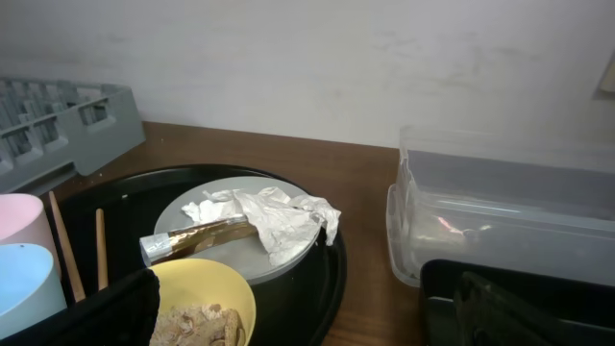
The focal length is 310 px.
In this image, the bowl @ [202, 283] sits on the gripper's left.
Aiming the tool tip at the round black tray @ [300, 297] without moving forward requires 5mm to the left and 156mm down.
Right now, the white napkin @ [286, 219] is 227mm from the gripper tips.
The lateral move that lines the hand up with the plate @ [242, 254] is 69mm to the left.
From where the picture was taken, the plate @ [242, 254] is about 338mm away.
